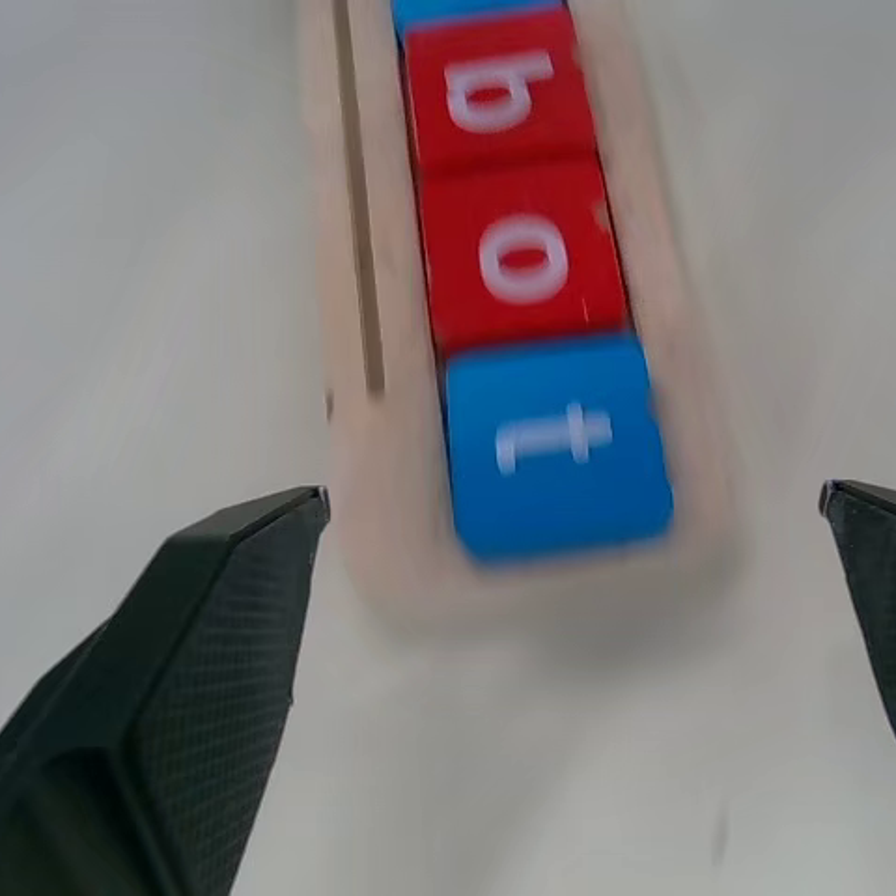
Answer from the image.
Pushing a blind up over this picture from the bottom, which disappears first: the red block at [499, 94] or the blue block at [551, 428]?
the blue block
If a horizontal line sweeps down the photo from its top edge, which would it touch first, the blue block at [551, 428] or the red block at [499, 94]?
the red block
